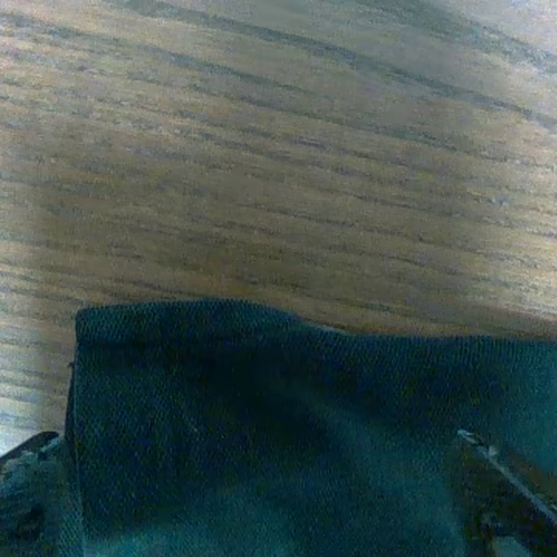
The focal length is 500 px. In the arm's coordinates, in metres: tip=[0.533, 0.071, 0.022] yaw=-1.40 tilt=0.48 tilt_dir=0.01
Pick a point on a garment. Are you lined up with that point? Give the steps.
Garment: pixel (262, 426)
Spot straight below the gripper: (248, 423)
Error right in the picture ~ 0.003 m
Error up in the picture ~ -0.001 m
Picture right, in the arm's axes = (cos(yaw), sin(yaw)) = (cos(-1.40), sin(-1.40)) = (0.170, -0.985)
Picture up, in the arm's axes = (-sin(yaw), cos(yaw)) = (0.985, 0.170)
Move = error right * picture right + error up * picture up = 0.003 * (0.170, -0.985) + (-0.001) * (0.985, 0.170) = (0.000, -0.003) m
Target = tip + move = (0.533, 0.071) + (0.000, -0.003) = (0.533, 0.068) m
Distance to move = sqrt(0.000**2 + (-0.003)**2) = 0.003 m
Lined up (within 0.02 m)? 0.003 < 0.02, so yes
